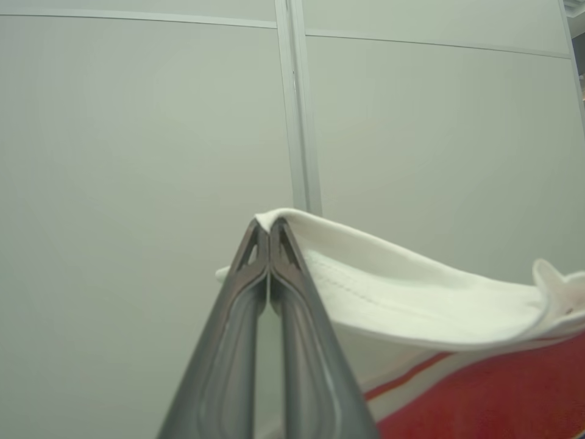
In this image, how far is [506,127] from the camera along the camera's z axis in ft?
3.078

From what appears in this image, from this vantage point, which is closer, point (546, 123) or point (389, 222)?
point (389, 222)

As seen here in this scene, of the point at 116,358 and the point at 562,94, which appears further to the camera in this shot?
the point at 562,94

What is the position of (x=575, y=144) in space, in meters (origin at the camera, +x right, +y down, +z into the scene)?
(0.932, -0.249, 1.030)

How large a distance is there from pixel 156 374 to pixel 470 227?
870 mm

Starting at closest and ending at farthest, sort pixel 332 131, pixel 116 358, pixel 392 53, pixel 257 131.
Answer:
pixel 116 358 < pixel 257 131 < pixel 332 131 < pixel 392 53

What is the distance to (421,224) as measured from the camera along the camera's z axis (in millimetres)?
821

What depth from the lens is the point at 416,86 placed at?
2.776 ft

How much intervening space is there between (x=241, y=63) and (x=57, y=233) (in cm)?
55.3

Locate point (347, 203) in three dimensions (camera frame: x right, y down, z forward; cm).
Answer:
(13.8, -4.1, 76.1)

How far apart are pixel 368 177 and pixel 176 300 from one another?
55.0 centimetres

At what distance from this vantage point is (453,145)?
0.870 meters

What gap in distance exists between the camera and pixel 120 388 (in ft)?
1.850

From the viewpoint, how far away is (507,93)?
3.122ft

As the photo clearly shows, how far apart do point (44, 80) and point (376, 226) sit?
827 millimetres

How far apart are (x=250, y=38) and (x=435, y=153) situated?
1.893ft

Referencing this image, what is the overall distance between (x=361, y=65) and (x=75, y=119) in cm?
70.9

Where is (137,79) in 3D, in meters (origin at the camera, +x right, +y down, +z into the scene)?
(-0.341, -0.310, 0.608)

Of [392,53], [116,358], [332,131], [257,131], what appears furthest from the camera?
[392,53]

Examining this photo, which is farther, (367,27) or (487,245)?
(487,245)

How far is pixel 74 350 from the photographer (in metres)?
0.540

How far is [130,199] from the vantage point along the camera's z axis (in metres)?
0.591

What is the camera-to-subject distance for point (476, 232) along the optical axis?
34.41 inches
